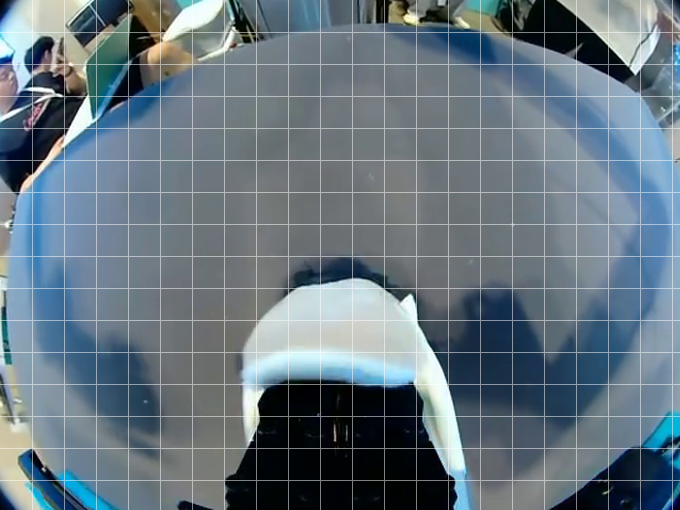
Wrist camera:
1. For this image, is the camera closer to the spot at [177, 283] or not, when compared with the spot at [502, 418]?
No.
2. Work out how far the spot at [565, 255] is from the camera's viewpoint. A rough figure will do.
17 cm.
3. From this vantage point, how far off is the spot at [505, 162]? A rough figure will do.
19 cm.
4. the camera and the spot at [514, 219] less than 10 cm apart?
No.
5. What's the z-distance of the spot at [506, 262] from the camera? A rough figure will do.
17 cm.
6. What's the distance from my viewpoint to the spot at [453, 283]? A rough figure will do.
17 cm.
